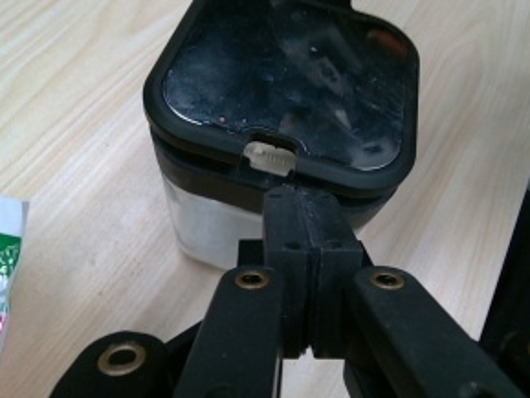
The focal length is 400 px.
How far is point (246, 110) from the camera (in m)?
0.109
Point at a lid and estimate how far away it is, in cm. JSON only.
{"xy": [287, 74], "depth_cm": 11.7}
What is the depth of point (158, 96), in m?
0.107
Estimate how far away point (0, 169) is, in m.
0.189
